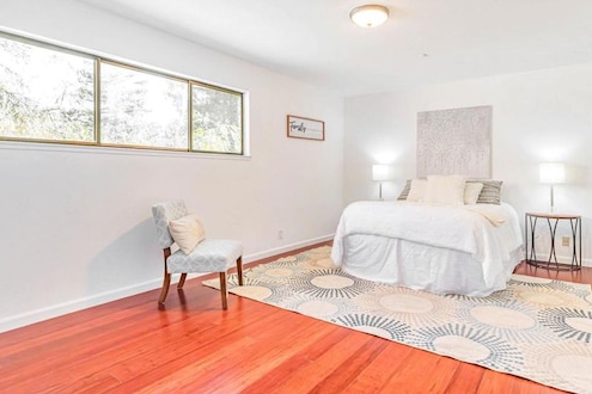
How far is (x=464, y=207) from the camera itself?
353cm

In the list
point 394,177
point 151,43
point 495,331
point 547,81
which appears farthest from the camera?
point 394,177

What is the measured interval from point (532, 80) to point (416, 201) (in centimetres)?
211

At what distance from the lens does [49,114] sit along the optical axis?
2.77 metres

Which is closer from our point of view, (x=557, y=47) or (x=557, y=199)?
(x=557, y=47)

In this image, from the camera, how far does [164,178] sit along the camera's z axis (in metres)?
3.46

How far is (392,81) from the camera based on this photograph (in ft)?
16.2

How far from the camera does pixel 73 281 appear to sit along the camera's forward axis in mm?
2881

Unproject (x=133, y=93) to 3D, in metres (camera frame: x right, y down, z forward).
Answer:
(-1.50, -0.96, 3.28)

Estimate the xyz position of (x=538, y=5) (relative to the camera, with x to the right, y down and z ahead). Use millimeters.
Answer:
(1878, -1484, 2589)

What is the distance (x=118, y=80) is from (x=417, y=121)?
397cm

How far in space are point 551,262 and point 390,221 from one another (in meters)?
2.36

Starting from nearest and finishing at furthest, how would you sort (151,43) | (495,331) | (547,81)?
(495,331)
(151,43)
(547,81)

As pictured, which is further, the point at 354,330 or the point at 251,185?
the point at 251,185

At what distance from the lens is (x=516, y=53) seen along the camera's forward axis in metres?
3.63

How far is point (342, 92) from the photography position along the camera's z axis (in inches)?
224

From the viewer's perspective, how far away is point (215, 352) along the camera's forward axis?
88.1 inches

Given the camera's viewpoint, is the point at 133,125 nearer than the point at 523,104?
Yes

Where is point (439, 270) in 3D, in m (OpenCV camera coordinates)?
(1.28, 0.65, 3.16)

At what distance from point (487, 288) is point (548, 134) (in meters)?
2.51

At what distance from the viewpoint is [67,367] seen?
2.11 m

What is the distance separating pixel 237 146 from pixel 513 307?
3213 mm

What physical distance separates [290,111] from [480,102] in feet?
8.53
